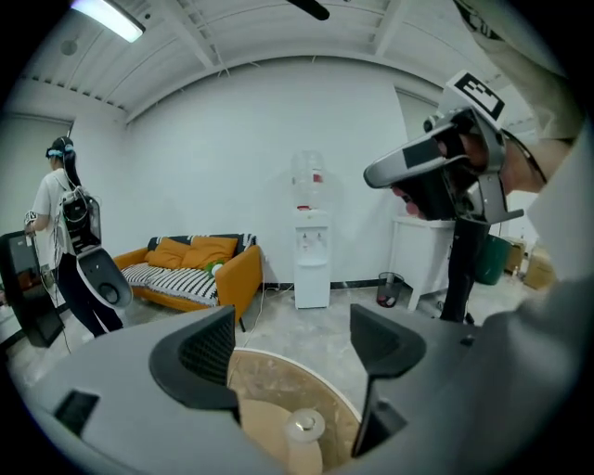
1. What depth would a depth sensor at the camera report for the spot at (297, 163)? No need to be exact.
Somewhere near 1.05m.
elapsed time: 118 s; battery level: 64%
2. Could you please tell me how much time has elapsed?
The elapsed time is 118 seconds.
3. Let me know the depth of the orange sofa at (200, 263). No need to be exact.
Somewhere near 1.18m.
4. For the spot at (216, 192) and the spot at (405, 222), which is farther from the camera?
Probably the spot at (216, 192).
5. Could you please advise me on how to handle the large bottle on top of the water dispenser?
Lift it upright with both hands.
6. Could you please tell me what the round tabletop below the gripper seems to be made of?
It looks like glass.
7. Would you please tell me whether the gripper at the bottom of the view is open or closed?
It is open.
